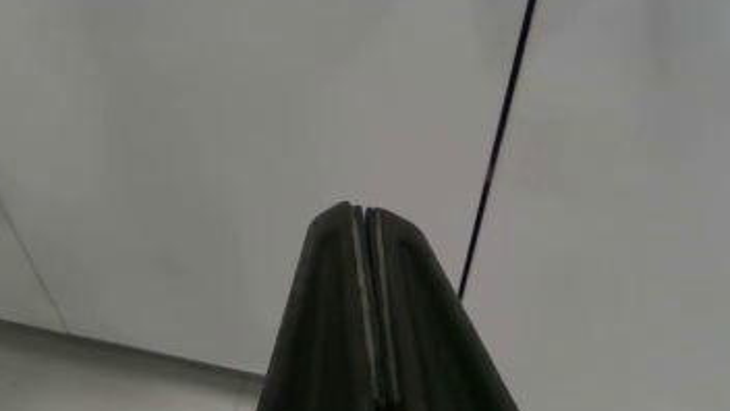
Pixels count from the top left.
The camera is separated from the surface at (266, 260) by 58 centimeters.
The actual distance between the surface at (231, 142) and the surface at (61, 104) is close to 13 centimeters.
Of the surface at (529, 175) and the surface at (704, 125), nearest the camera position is the surface at (704, 125).
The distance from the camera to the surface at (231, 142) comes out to 48 centimeters.
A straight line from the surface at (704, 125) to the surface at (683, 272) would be 13 centimeters long.
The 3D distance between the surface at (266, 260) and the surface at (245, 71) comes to 20 centimeters.
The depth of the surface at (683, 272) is 48 centimeters.
